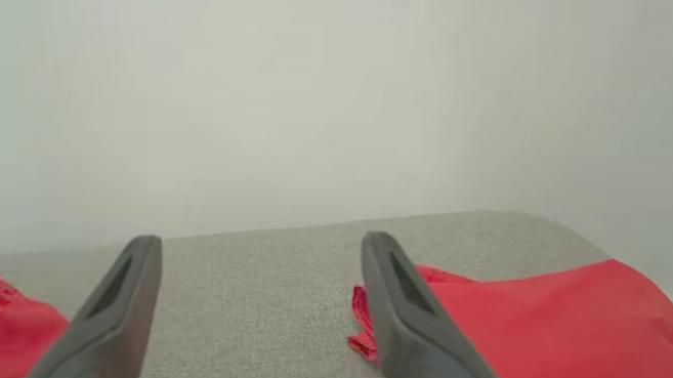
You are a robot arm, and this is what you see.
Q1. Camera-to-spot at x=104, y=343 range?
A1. about 7.9 cm

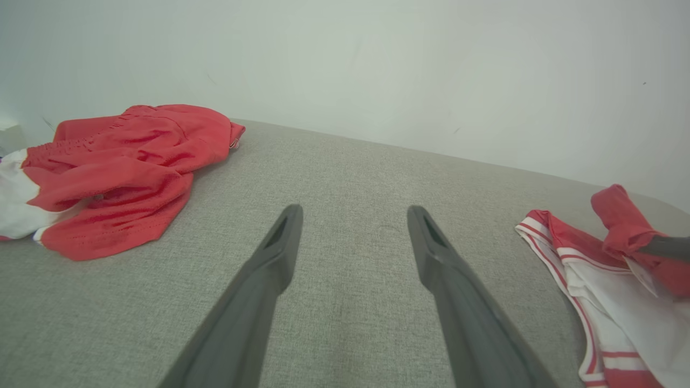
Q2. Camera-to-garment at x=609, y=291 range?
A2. about 20.6 cm

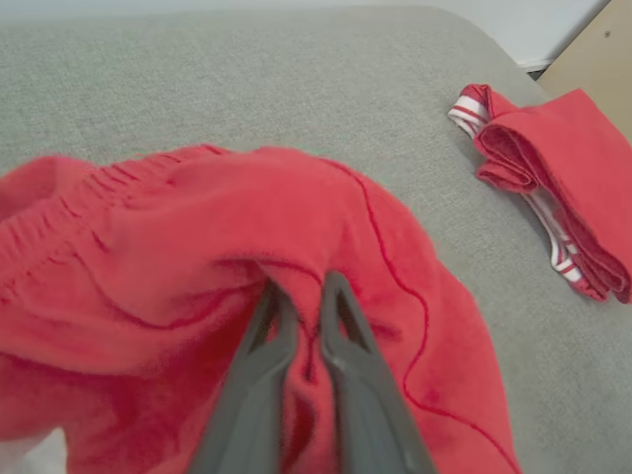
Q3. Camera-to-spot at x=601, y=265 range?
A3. about 30.6 cm

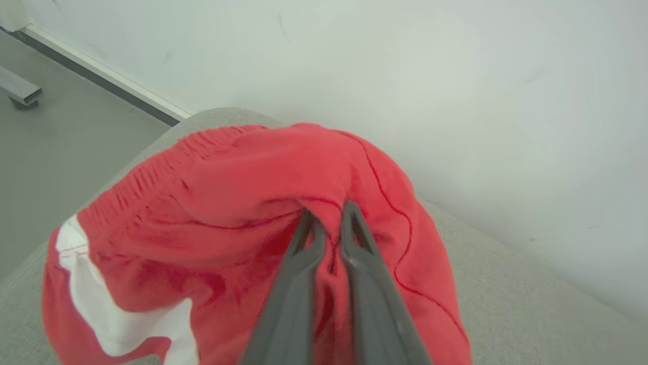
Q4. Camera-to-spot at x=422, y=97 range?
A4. about 38.9 cm

